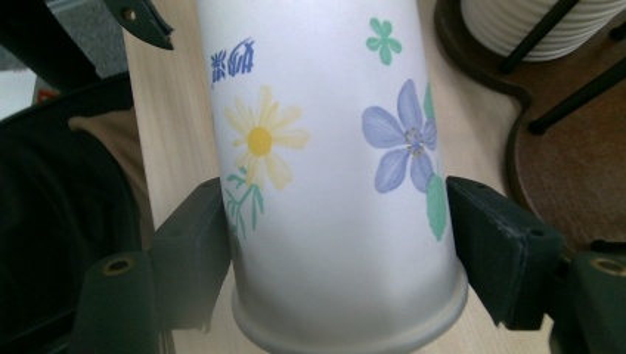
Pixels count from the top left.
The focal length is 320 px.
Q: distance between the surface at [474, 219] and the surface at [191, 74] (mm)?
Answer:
191mm
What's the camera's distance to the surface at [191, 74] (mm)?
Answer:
205mm
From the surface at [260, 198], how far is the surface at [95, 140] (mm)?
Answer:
299mm
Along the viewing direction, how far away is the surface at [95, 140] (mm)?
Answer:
290mm
